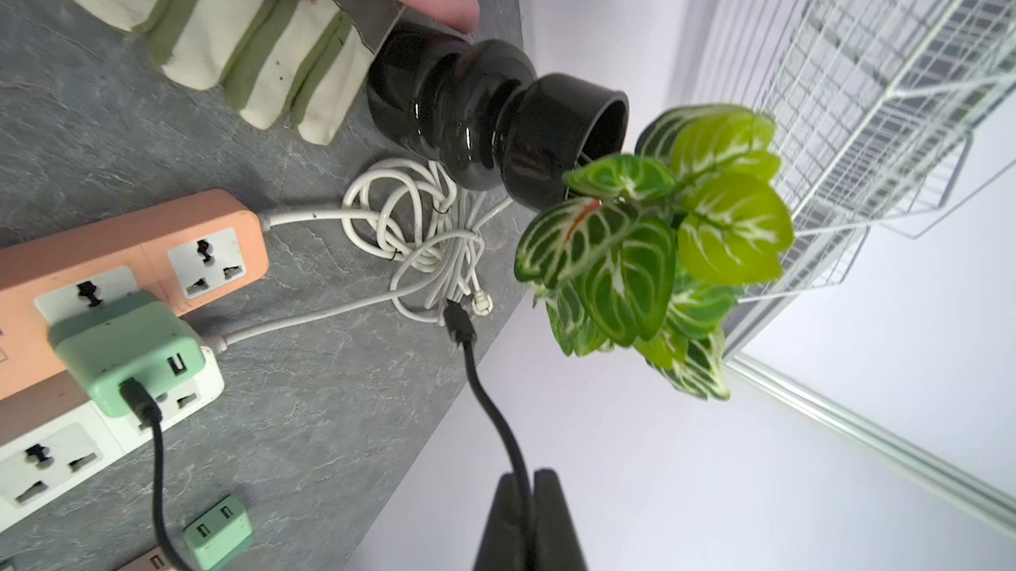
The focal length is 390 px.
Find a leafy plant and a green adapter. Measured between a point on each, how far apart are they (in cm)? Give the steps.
Leafy plant: at (638, 258), depth ~ 16.8 cm
Green adapter: at (125, 341), depth ~ 17.7 cm
Gap across the image ~ 23.1 cm
Depth gap = 17.7 - 16.8 = 0.9 cm
Distance = sqrt(gap across the image**2 + depth gap**2) = sqrt(23.1**2 + 0.9**2) = 23.1 cm
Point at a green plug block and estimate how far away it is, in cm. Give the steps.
Pixel: (218, 535)
Opposite edges: (203, 513), (236, 555)
Size in the image = sqrt((236 - 203)**2 + (555 - 513)**2) = 53 px
Real size ~ 4.7 cm
Depth = focal length * real size / size in the image = 390 * 4.7 / 53 = 34.6 cm
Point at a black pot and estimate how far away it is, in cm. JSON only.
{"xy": [459, 101], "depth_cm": 26.1}
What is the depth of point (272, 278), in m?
0.298
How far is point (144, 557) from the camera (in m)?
0.302
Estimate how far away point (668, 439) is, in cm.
72.9
